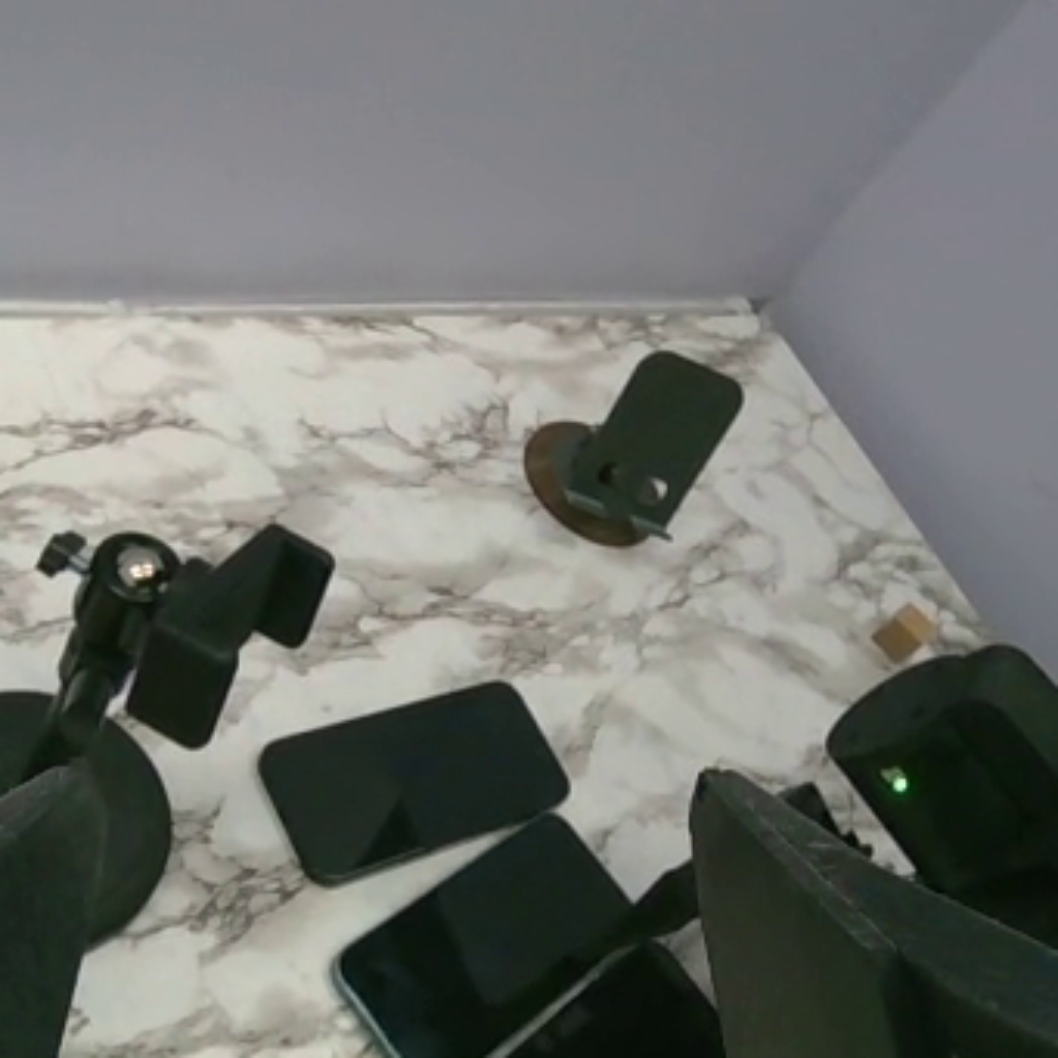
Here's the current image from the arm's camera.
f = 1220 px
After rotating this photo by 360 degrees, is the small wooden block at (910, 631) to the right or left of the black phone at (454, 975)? Right.
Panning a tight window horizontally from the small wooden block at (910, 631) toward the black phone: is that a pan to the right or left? Left.
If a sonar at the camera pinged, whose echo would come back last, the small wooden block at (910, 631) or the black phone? The small wooden block.
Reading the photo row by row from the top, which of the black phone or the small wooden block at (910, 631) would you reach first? The small wooden block.
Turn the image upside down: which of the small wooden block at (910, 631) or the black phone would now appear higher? The black phone.
